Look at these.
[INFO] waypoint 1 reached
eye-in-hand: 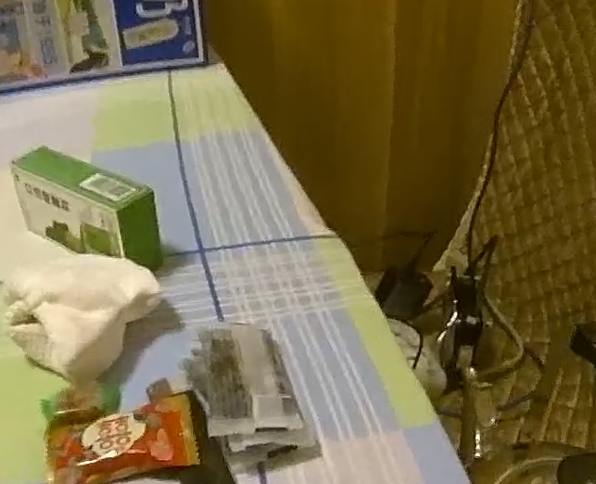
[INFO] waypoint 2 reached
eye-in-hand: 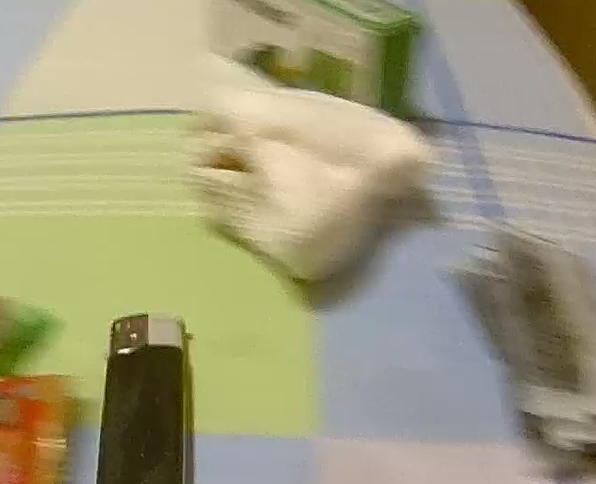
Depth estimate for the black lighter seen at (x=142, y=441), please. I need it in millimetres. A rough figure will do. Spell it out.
one hundred forty-nine millimetres
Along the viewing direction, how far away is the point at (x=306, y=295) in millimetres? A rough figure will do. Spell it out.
two hundred thirty-five millimetres
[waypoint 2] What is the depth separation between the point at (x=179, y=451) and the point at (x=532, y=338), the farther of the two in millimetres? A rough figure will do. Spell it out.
forty-seven millimetres
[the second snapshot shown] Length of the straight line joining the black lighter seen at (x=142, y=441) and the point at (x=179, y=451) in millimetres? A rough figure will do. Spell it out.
nine millimetres
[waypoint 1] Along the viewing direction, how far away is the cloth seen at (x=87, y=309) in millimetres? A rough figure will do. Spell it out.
three hundred forty-six millimetres
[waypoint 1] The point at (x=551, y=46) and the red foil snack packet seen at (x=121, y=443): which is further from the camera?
the point at (x=551, y=46)
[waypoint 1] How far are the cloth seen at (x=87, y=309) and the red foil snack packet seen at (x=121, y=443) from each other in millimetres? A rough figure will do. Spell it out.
eighty-two millimetres
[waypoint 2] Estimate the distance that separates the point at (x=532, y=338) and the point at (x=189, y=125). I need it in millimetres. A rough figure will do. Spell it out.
one hundred eighty-five millimetres
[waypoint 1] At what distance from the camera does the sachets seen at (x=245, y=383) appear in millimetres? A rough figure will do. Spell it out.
three hundred sixteen millimetres
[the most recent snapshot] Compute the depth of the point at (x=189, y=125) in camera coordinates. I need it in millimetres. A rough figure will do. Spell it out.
three hundred thirteen millimetres
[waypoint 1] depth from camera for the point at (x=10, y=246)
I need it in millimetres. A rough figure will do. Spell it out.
four hundred sixty-two millimetres
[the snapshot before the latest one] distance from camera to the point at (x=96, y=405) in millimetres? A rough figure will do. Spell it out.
three hundred eighteen millimetres
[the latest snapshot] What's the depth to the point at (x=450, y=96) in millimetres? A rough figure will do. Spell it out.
three hundred forty-six millimetres
